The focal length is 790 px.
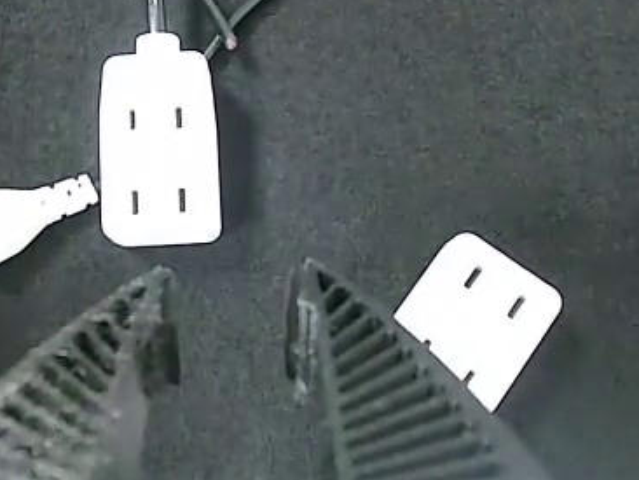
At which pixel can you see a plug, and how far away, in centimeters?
(23, 220), 20.4 centimeters

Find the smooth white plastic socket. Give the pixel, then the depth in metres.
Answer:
(158, 149), 0.195 metres

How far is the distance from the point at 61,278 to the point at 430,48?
11.8cm

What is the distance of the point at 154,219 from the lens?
0.192 m

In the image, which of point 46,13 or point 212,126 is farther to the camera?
point 46,13

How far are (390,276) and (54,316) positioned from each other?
0.089m

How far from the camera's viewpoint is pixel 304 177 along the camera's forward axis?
213 millimetres

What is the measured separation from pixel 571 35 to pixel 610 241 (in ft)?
0.186

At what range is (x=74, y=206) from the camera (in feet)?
0.684

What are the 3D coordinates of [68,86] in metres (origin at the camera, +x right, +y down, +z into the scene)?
(-0.071, -0.044, 0.218)

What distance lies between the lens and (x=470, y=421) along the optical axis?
0.326 feet

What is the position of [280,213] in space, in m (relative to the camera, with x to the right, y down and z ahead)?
(-0.010, -0.007, 0.211)

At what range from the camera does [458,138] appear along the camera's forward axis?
0.215m

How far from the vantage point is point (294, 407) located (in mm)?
202

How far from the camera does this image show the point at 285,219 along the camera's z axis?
211mm

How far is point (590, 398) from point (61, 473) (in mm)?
149

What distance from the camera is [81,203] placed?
0.685 feet
